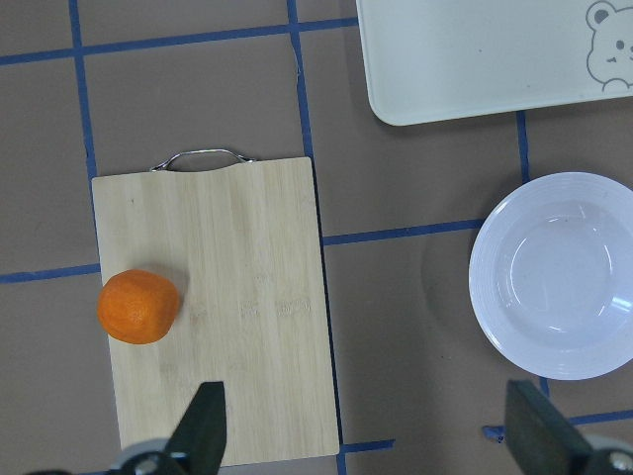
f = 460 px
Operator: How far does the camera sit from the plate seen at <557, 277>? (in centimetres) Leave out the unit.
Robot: 51.3
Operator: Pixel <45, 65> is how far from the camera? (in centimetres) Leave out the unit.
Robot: 50.8
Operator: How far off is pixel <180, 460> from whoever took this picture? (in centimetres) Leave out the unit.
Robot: 11.1
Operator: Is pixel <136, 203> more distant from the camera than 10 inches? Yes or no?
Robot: Yes.
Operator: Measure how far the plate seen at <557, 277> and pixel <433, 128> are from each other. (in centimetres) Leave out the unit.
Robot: 21.7
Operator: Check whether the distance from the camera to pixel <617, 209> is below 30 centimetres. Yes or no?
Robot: No.
